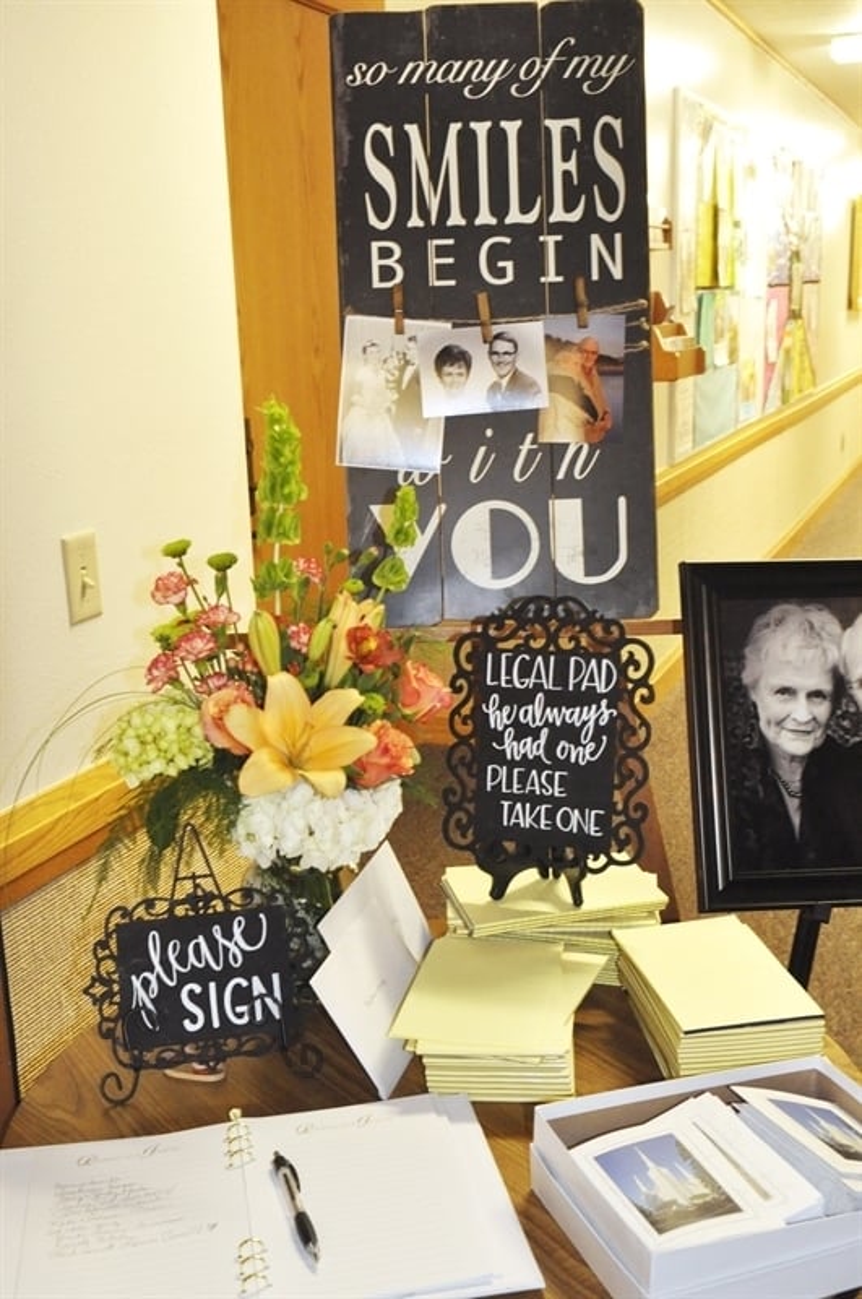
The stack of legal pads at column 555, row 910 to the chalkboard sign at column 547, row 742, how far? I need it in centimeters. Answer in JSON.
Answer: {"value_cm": 18}
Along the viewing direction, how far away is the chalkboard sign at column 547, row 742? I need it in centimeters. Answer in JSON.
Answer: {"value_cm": 205}
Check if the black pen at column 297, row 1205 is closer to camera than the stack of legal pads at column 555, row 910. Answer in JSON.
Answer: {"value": true}
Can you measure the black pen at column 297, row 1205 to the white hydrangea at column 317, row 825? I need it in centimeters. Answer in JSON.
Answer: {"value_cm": 35}
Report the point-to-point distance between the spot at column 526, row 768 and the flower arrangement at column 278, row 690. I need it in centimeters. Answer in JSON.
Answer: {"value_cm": 34}
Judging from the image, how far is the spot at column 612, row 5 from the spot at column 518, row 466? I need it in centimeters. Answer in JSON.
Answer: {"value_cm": 53}
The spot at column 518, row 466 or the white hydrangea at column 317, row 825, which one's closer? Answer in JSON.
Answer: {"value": "white hydrangea at column 317, row 825"}
